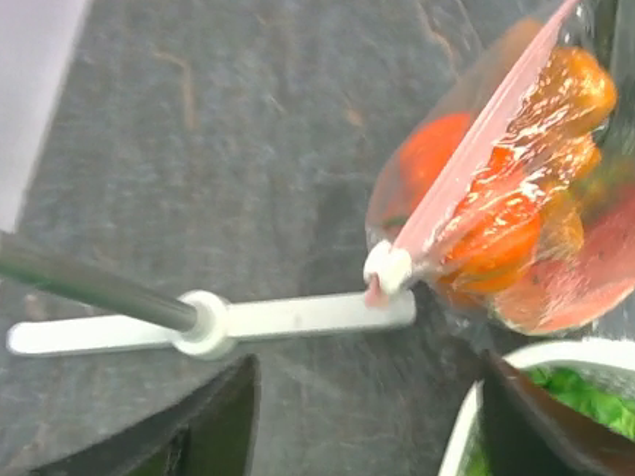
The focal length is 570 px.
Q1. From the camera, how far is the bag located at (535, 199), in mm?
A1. 228 millimetres

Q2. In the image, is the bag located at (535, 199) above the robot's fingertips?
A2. Yes

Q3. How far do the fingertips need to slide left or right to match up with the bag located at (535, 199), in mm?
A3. Right 66 millimetres

